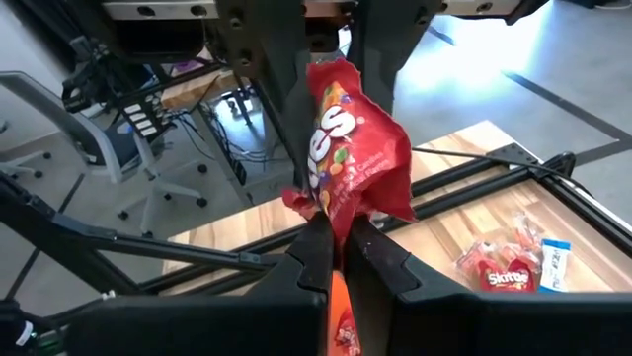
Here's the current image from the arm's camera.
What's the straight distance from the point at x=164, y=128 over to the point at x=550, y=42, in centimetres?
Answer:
around 279.8 cm
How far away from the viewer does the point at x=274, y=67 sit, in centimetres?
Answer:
around 11.3 cm
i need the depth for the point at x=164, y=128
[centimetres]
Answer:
around 164.0 cm
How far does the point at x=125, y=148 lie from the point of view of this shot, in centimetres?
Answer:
around 165.0 cm
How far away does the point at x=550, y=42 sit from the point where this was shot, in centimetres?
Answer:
around 243.2 cm
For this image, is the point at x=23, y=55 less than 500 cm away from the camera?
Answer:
yes
